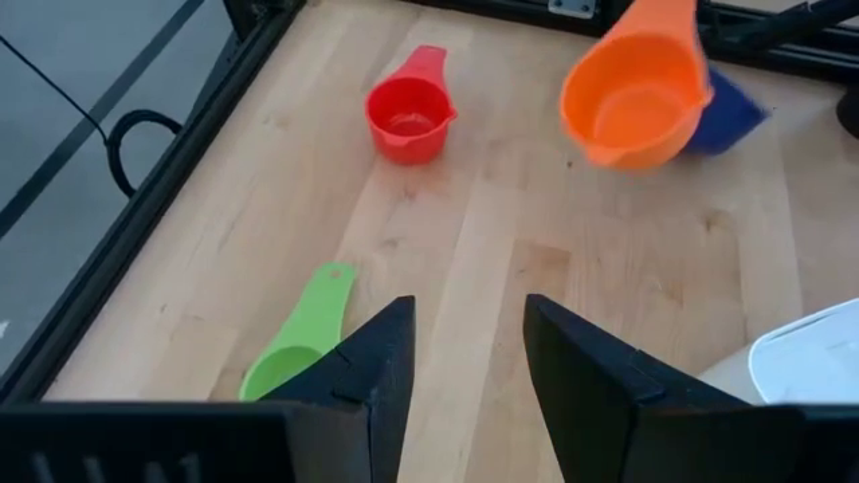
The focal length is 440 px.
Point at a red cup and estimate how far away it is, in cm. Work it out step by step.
Location: (410, 105)
Endpoints: (402, 64), (419, 162)
Apparent size = √((419 − 402)² + (162 − 64)²) = 99 px
Physical size ≈ 9.3 cm
Distance = focal length × physical size / apparent size = 440 × 9.3 / 99 = 41.3 cm
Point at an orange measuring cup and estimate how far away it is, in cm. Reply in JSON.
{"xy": [636, 94], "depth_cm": 27.2}
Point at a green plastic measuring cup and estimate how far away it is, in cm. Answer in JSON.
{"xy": [309, 336], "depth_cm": 29.5}
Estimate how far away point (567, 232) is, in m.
0.372
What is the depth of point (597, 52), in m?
0.271
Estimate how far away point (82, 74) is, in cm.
161.1
